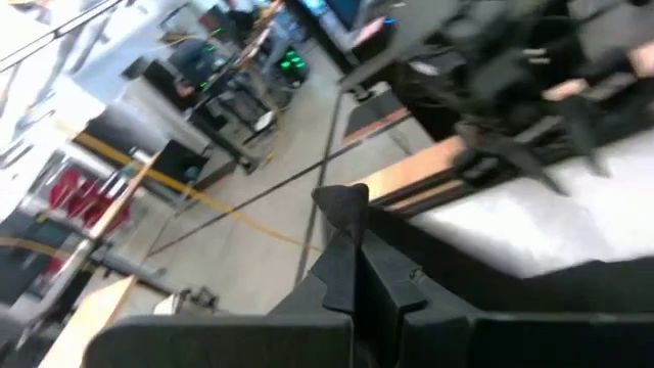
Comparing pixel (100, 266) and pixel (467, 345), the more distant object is pixel (100, 266).
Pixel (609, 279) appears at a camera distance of 37.3 cm.
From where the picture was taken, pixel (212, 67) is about 404.9 cm away.
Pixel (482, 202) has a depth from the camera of 54.6 cm.
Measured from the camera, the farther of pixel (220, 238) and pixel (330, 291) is pixel (220, 238).
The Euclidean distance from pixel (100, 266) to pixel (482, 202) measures 356.1 cm.
